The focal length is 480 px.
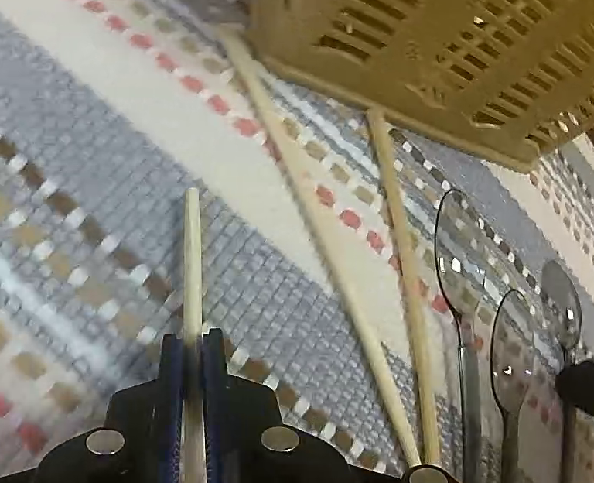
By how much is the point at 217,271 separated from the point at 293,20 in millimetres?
100

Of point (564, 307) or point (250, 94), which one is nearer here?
point (250, 94)

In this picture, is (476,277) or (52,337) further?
(476,277)

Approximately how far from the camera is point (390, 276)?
183mm

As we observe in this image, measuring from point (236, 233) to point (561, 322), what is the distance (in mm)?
194

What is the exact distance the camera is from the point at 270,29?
0.601 ft

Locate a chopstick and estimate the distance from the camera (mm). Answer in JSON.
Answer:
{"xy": [192, 262], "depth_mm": 141}

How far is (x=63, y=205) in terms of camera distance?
130 mm

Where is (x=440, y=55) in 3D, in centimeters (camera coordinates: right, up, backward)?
(6.1, 7.4, -17.9)

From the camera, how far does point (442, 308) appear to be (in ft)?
0.626

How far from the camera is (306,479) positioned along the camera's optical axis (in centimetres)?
7.2

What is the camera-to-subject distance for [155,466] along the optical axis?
72 millimetres

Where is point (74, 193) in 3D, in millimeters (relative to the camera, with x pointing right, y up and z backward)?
(-67, 15, -134)

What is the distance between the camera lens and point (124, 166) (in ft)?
0.475

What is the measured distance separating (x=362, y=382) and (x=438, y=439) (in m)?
0.044

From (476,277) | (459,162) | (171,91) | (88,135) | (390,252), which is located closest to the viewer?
(88,135)

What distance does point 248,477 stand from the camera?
7.5 centimetres

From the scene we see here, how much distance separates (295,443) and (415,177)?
154 millimetres
